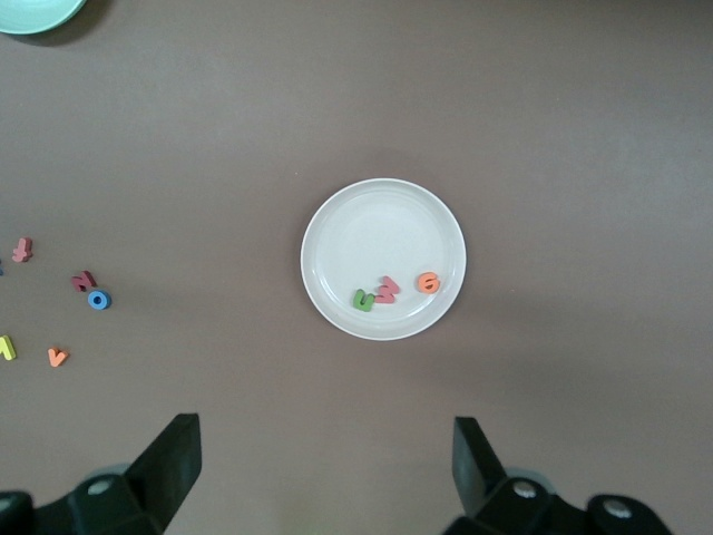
The camera sees the spot at pixel <418, 239> at a depth of 53.1 centimetres.
The spot at pixel <31, 178> lies at a distance from the spot at pixel <179, 302> of about 24.0 centimetres.
From the viewpoint of this photo, the spot at pixel <179, 302> is 56.6 centimetres away.
The camera depth at the spot at pixel <31, 178> is 54.0 centimetres.
Relative to the camera, the spot at pixel <658, 417> sits at a depth of 56.9 centimetres.
The vector from the spot at pixel <338, 73> to the spot at pixel <39, 39> has a length of 35.7 centimetres.
The spot at pixel <338, 73> is at a depth of 50.1 centimetres.
